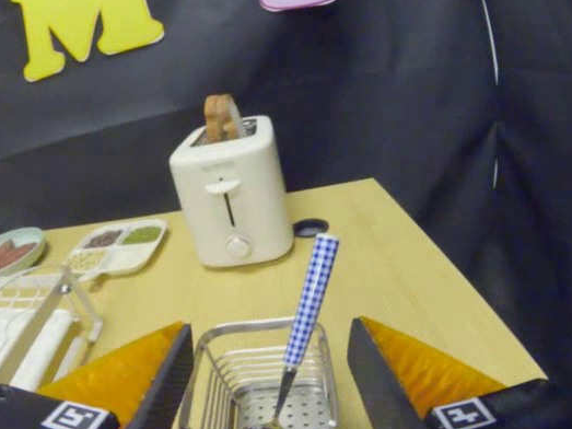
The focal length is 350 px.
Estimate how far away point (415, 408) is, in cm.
7.4
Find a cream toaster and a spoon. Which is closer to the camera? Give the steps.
Cream toaster: at (229, 180), depth ≈ 37.2 cm
Spoon: at (326, 243), depth ≈ 16.6 cm
Compare the depths: 16.6 < 37.2
Closer: spoon
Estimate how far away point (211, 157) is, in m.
0.37
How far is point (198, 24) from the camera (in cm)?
60.7
